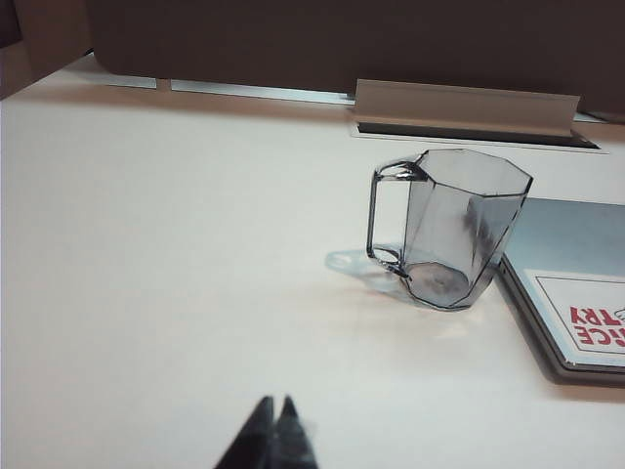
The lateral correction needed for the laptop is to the right.
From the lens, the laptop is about 14 in away.
